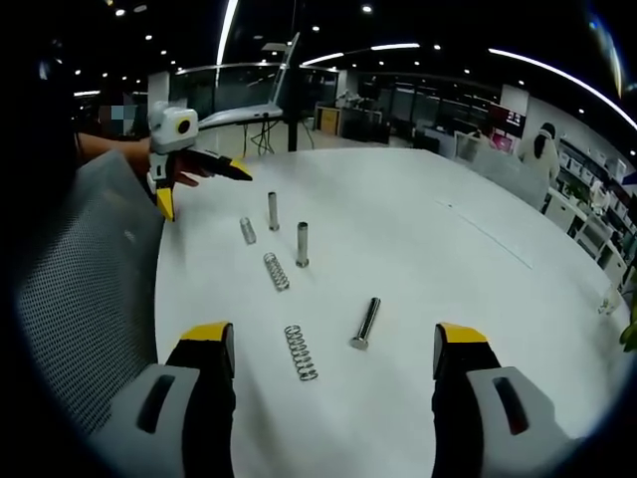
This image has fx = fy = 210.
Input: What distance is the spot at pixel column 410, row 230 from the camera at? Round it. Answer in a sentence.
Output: The camera is 34 cm from the spot at pixel column 410, row 230.
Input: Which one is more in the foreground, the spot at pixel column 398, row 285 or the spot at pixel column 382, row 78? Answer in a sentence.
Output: The spot at pixel column 398, row 285 is in front.
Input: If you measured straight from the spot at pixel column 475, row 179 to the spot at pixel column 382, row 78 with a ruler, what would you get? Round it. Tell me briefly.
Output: 560 cm
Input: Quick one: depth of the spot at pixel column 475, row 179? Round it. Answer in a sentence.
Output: It's 72 cm away.
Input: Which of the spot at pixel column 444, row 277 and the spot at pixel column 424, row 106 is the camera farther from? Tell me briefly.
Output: Probably the spot at pixel column 424, row 106.
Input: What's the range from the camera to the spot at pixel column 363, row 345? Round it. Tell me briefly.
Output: 17 cm.
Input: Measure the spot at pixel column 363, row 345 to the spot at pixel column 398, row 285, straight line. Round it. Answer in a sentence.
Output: That's roughly 10 cm.
